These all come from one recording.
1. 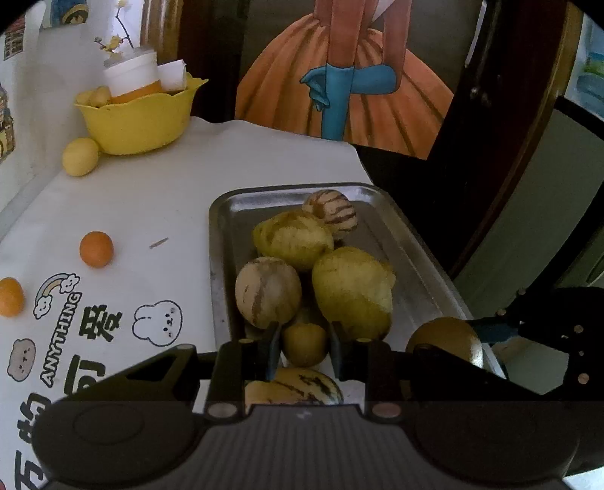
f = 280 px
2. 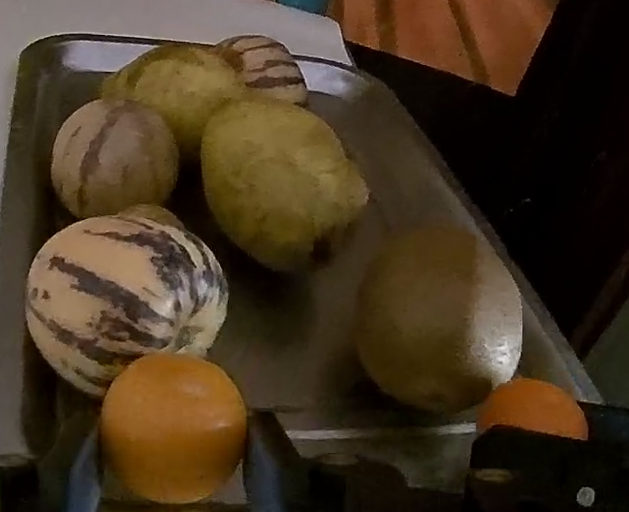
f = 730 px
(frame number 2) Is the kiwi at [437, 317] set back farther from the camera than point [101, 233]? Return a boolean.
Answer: True
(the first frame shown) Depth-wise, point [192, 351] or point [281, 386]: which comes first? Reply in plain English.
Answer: Point [192, 351] is nearer.
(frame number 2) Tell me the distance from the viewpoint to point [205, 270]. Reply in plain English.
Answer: Around 188 mm.
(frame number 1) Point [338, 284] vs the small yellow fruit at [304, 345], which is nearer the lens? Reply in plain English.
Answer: The small yellow fruit at [304, 345] is in front.
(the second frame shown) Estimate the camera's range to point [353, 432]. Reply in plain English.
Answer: The camera is 216 mm from point [353, 432].
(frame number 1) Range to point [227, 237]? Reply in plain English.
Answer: Roughly 255 mm from the viewpoint.
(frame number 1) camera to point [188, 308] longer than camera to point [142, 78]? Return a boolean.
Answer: False
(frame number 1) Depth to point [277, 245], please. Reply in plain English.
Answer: Maybe 207 mm.
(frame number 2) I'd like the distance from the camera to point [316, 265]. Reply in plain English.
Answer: Around 248 mm.
